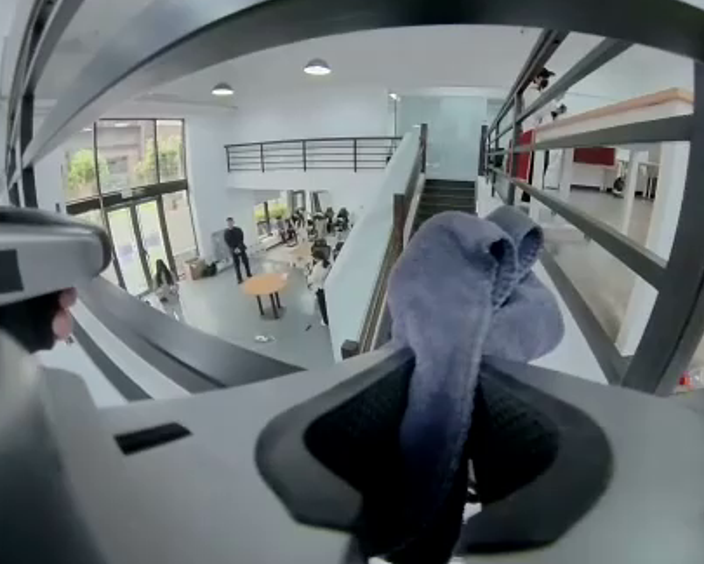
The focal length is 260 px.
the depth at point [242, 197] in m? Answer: Point [242, 197] lies at roughly 9.12 metres from the camera.
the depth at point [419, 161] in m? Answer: Point [419, 161] lies at roughly 5.38 metres from the camera.
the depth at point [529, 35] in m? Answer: Point [529, 35] lies at roughly 3.16 metres from the camera.
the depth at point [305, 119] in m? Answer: Point [305, 119] lies at roughly 6.57 metres from the camera.
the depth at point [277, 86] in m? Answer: Point [277, 86] lies at roughly 6.34 metres from the camera.
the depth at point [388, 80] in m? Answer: Point [388, 80] lies at roughly 5.19 metres from the camera.
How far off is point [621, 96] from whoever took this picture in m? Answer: Point [621, 96] sits 2.73 metres from the camera.
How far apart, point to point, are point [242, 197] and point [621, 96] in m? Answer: A straight line from point [242, 197] to point [621, 96] would be 11.50 metres long.
